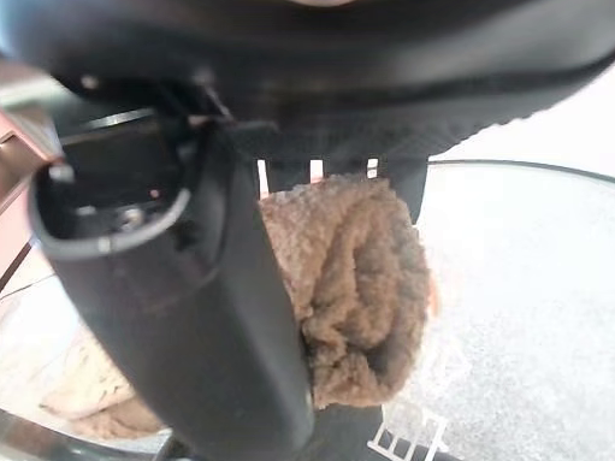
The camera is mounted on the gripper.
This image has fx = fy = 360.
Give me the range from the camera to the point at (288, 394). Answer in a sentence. From the lens, the point at (288, 394) is about 2.8 inches away.
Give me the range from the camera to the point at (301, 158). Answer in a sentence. From the lens, the point at (301, 158) is about 2.8 inches away.
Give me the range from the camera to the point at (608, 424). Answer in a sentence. From the lens, the point at (608, 424) is about 4.3 inches away.
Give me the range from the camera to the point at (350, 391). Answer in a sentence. From the lens, the point at (350, 391) is about 3.1 inches away.
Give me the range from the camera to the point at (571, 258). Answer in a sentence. From the lens, the point at (571, 258) is about 6.3 inches away.
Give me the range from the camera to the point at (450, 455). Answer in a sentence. From the lens, the point at (450, 455) is about 4.6 inches away.
